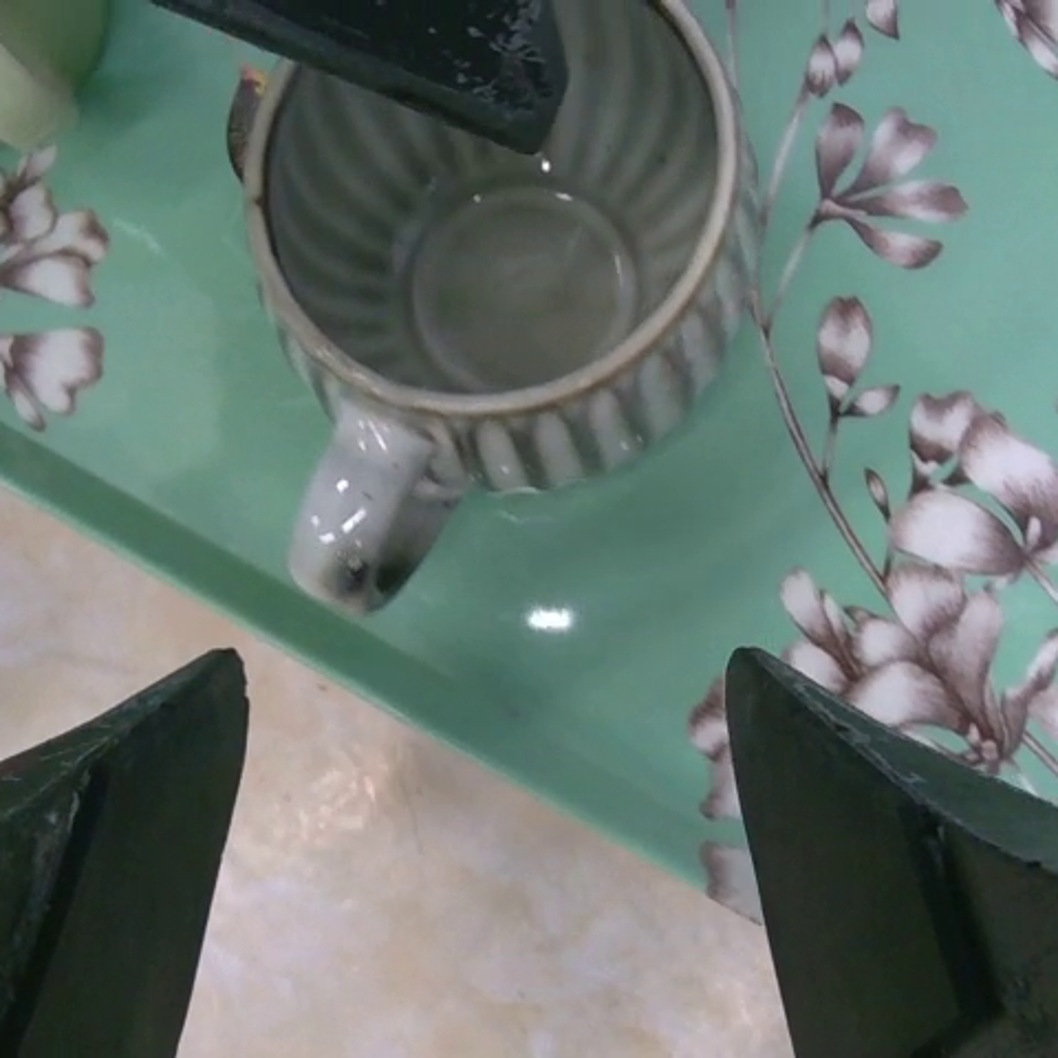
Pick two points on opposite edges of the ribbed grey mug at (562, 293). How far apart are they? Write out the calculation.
Physical size ≈ 8.4 cm
Endpoints: (280, 328), (755, 270)
Size in the image = √((755 − 280)² + (328 − 270)²) = 479 px
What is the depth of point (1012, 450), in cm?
22.5
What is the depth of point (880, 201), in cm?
23.2
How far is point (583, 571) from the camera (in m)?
0.231
